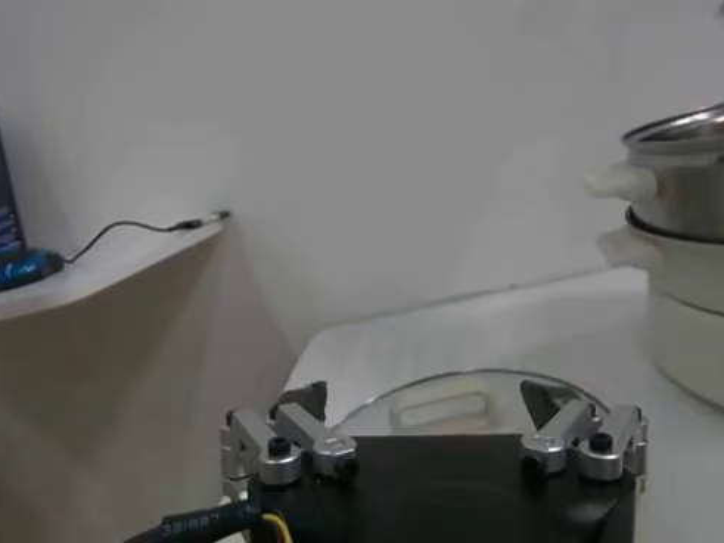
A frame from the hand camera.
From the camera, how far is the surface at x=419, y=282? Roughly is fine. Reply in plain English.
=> The camera is separated from the surface at x=419, y=282 by 79 cm.
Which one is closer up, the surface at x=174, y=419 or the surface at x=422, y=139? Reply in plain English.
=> When the surface at x=174, y=419 and the surface at x=422, y=139 are compared by distance to the camera, the closer is the surface at x=422, y=139.
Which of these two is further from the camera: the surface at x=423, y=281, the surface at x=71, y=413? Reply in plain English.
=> Measured from the camera, the farther of the surface at x=423, y=281 and the surface at x=71, y=413 is the surface at x=71, y=413.
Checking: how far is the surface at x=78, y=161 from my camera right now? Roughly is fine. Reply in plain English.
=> The surface at x=78, y=161 sits 83 cm from the camera.
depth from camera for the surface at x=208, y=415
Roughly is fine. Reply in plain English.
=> The camera sees the surface at x=208, y=415 at a depth of 92 cm.
